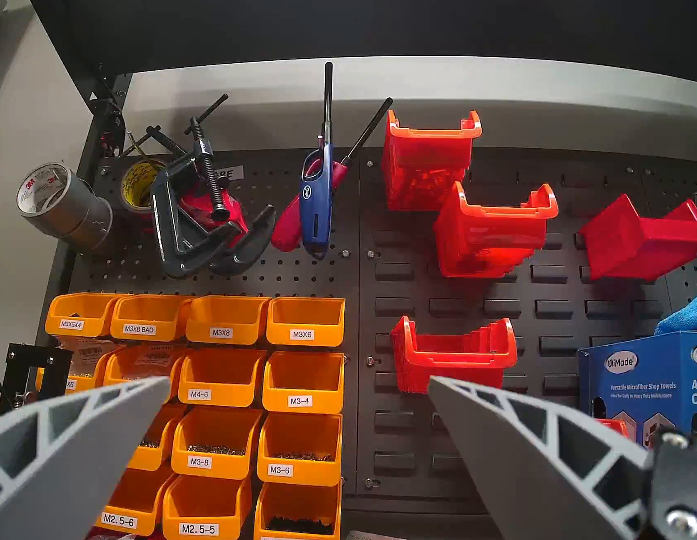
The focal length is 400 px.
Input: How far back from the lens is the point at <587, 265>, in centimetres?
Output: Roughly 57.6 centimetres from the viewpoint.
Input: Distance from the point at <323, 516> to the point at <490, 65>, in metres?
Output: About 0.884 metres, straight-line.
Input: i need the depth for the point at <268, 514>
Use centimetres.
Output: The point at <268, 514> sits about 42.6 centimetres away.
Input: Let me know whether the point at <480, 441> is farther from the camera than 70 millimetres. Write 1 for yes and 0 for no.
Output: 1
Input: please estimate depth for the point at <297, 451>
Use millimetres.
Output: Maybe 480 millimetres.
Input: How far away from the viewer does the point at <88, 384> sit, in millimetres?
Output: Approximately 441 millimetres.
